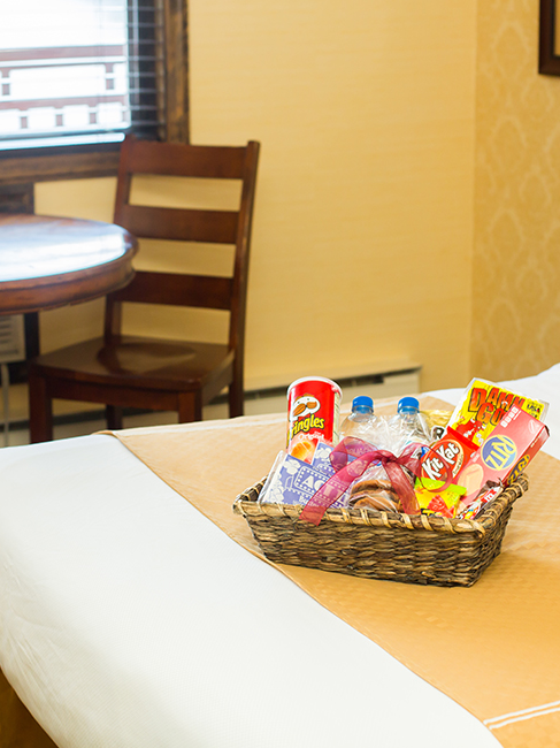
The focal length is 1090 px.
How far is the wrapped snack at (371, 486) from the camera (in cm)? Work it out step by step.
Edge pixels: (347, 503), (400, 503)
Physical span ~ 6.7 cm
Span in pixels = 400 - 347 = 53 px
Depth = focal length * physical span / span in pixels = 1090 * 6.7 / 53 = 137.8 cm
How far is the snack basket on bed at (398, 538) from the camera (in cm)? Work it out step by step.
Edge pixels: (234, 510), (511, 509)
Physical span ~ 34.8 cm
Span in pixels = sqrt((511 - 234)**2 + (510 - 509)**2) = 277 px
Depth = focal length * physical span / span in pixels = 1090 * 34.8 / 277 = 136.9 cm
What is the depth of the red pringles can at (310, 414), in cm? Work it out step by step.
Edge pixels: (325, 377), (325, 442)
Physical span ~ 9.0 cm
Span in pixels = 442 - 377 = 65 px
Depth = focal length * physical span / span in pixels = 1090 * 9.0 / 65 = 150.9 cm
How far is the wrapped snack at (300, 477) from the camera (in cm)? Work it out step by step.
Edge pixels: (258, 500), (332, 448)
Physical span ~ 11.7 cm
Span in pixels = sqrt((332 - 258)**2 + (500 - 448)**2) = 90 px
Depth = focal length * physical span / span in pixels = 1090 * 11.7 / 90 = 141.7 cm
